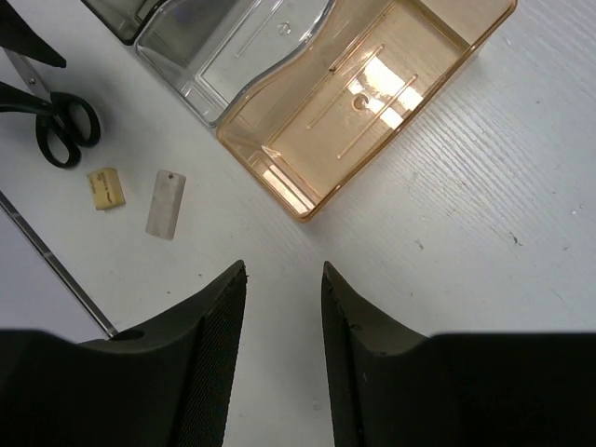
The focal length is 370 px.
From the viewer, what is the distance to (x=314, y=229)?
0.279 meters

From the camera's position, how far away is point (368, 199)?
0.878 ft

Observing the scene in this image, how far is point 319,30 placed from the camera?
0.731 feet

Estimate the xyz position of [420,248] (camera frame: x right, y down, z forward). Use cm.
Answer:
(8.8, 1.4, 26.1)

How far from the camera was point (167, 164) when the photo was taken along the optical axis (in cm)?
30.5

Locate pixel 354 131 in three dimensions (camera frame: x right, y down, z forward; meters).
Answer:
(0.041, -0.071, 0.266)

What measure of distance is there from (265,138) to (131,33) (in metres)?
0.112

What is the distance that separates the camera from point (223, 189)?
295 millimetres

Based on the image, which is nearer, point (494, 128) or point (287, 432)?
point (494, 128)

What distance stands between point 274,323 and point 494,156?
0.202m

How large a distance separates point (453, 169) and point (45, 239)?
0.364m

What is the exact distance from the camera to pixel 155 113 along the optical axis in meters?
0.304

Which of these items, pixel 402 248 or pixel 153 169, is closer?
pixel 402 248

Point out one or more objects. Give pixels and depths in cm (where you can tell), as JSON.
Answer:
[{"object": "amber bin", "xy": [391, 83], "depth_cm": 25.6}, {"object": "clear bin", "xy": [242, 47]}]

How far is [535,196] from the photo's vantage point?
0.788 ft

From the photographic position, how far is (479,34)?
0.778 feet

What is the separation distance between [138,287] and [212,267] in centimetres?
7.7

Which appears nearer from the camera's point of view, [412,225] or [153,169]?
[412,225]
